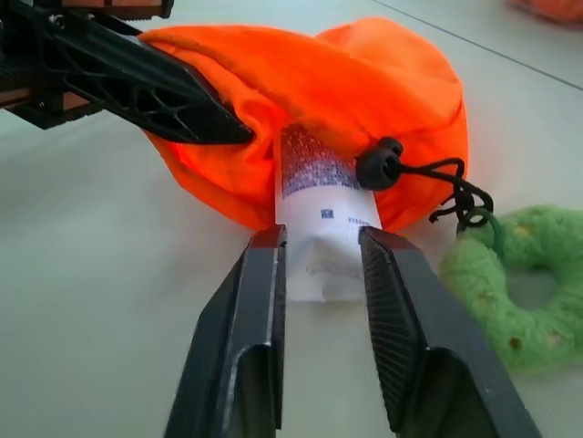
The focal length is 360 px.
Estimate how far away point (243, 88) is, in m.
0.12
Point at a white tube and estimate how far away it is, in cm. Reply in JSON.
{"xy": [323, 205], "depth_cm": 12.3}
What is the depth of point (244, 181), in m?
0.14
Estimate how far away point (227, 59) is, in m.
0.12
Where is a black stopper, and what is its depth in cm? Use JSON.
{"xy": [382, 164], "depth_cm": 12.8}
